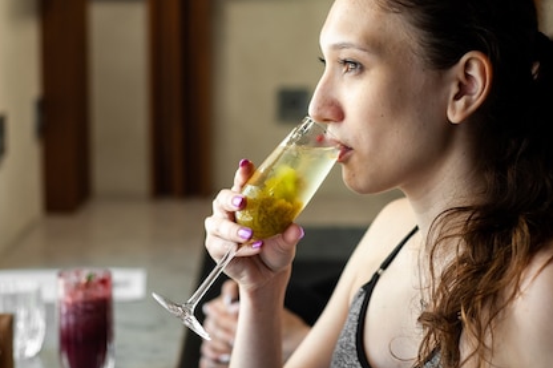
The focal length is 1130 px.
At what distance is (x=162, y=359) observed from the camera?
2127 millimetres

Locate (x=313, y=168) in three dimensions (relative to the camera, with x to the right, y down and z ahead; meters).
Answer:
(0.05, -0.02, 1.47)

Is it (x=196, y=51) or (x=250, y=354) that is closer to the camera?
(x=250, y=354)

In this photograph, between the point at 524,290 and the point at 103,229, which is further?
the point at 103,229

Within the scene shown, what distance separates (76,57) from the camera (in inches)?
141

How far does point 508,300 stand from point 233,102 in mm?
2595

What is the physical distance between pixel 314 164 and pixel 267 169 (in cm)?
6

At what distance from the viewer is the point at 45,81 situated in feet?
11.5

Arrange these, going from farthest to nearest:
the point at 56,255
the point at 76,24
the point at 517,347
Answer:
the point at 76,24, the point at 56,255, the point at 517,347

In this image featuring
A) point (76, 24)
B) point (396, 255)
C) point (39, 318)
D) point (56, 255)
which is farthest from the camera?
point (76, 24)

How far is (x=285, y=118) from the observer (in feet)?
12.7

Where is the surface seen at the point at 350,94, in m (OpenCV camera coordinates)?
(0.09, -0.11, 1.41)

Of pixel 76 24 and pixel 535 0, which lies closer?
pixel 535 0

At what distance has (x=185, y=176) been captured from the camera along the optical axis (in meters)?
3.86

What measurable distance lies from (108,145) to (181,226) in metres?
0.61

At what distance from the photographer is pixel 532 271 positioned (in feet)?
4.37

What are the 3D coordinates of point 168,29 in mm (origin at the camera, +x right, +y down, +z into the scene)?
(-360, -512, 3744)

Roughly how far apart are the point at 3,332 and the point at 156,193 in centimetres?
203

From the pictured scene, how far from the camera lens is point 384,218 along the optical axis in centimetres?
183

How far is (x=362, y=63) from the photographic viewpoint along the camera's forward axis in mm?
1402

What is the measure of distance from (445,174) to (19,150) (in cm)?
200

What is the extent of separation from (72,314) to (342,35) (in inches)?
30.5

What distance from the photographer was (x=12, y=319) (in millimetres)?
1866
